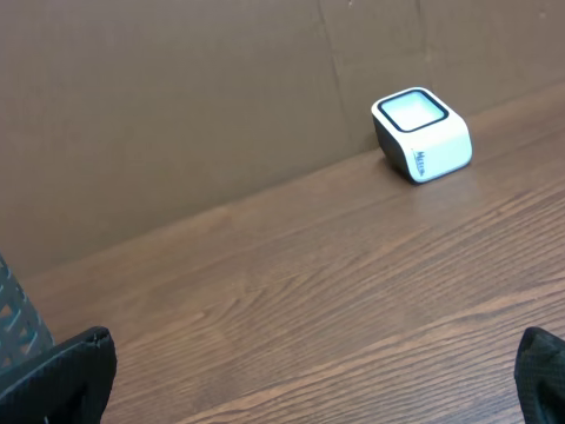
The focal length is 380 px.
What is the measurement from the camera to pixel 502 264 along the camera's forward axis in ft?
1.06

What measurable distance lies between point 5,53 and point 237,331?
494 mm

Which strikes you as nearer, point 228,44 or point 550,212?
point 550,212

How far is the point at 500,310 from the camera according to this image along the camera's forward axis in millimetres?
284

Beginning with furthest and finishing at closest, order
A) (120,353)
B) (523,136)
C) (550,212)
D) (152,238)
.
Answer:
(152,238), (523,136), (120,353), (550,212)

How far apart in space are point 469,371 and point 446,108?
352 mm

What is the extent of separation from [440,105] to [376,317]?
0.32 metres

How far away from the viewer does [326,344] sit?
1.036ft

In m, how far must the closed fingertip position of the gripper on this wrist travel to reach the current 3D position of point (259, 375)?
0.24

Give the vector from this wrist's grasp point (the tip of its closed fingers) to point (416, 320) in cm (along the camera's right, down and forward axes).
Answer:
(10.3, 5.5, 20.9)

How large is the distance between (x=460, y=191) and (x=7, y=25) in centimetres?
61.8

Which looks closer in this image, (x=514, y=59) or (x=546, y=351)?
(x=546, y=351)

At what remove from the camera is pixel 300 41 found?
560 mm

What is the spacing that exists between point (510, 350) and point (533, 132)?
1.229ft

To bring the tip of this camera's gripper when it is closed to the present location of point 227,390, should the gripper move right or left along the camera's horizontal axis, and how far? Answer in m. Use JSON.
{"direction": "left", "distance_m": 0.050}

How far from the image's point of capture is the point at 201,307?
16.44 inches

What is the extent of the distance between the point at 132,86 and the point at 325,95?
285 mm

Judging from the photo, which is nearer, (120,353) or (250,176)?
(120,353)

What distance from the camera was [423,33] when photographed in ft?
1.86

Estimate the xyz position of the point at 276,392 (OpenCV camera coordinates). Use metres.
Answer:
(-0.005, 0.139, 0.292)

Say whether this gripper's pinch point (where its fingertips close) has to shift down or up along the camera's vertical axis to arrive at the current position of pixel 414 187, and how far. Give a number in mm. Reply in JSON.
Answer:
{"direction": "up", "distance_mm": 65}

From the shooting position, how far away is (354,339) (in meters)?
0.31

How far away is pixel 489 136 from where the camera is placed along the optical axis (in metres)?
0.54

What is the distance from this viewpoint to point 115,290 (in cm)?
51.5

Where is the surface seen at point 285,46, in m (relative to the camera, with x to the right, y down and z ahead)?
(0.005, -0.242, 0.561)

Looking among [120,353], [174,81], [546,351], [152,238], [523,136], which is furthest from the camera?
[152,238]

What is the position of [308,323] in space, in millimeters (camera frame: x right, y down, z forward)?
(24, 101, 344)
